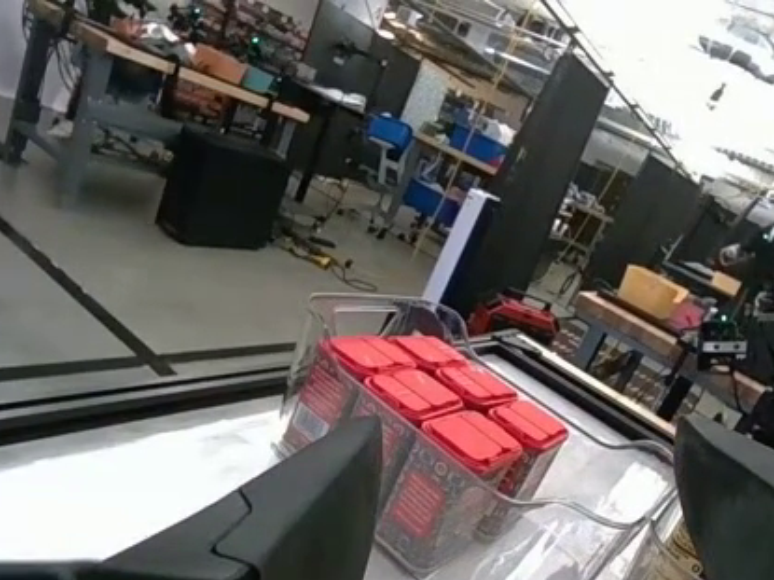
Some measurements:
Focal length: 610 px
> will need to grip the red boxy spice container located at [441, 500], how wide is it
Round it. Don't use digits.
six centimetres
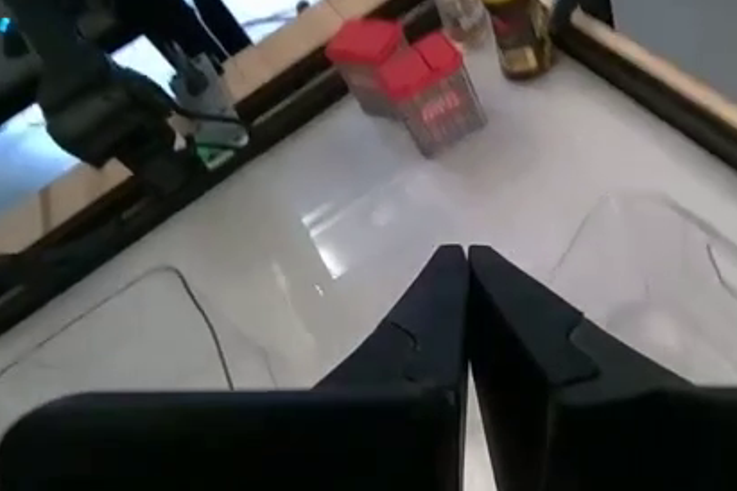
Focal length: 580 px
> will need to grip the red boxy spice tin located at [427, 85], how wide is it
Round it. Don't use digits.
six centimetres
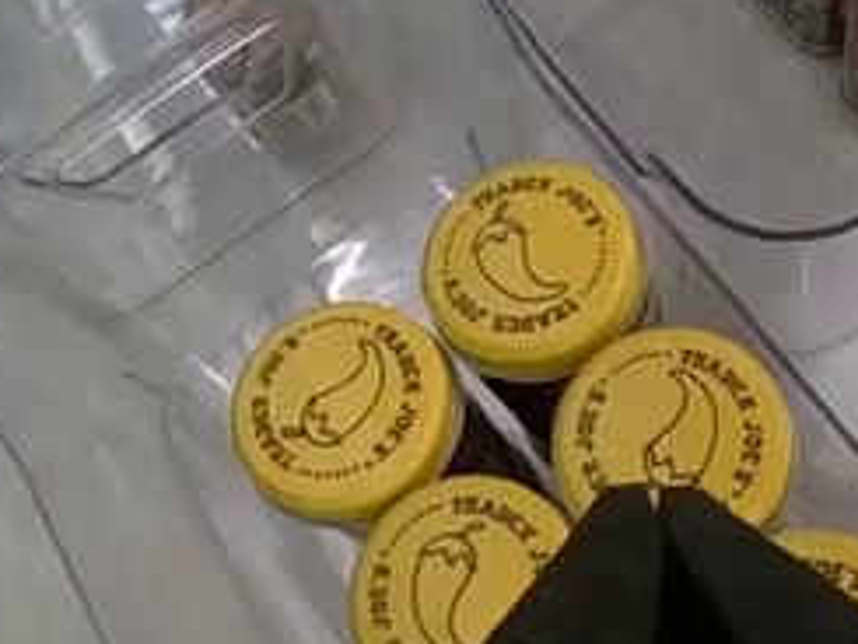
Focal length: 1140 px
> will need to grip the lid located at [344, 393], how wide is it
Round it. Don't use digits.
five centimetres
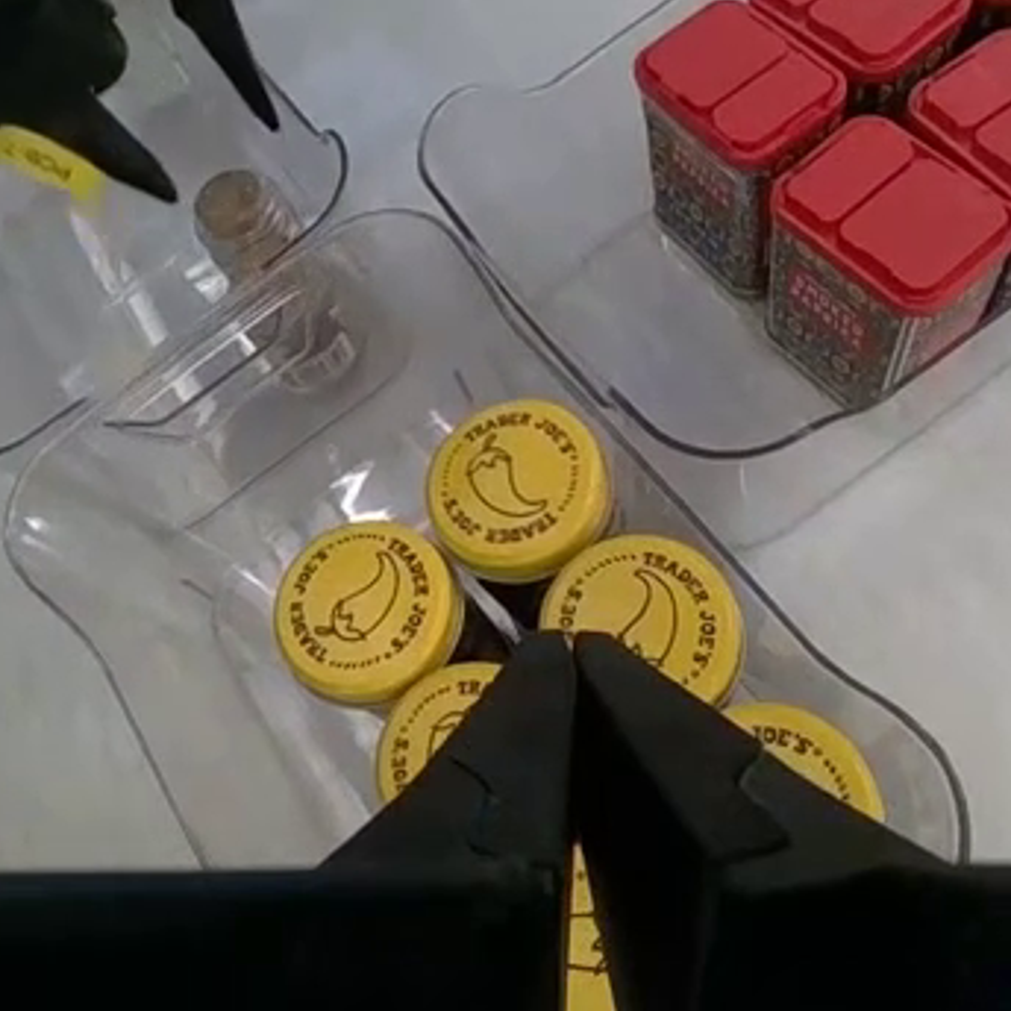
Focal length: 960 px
> will need to grip the red spice box located at [897, 230], how wide is it
Round it. Don't use digits.
seven centimetres
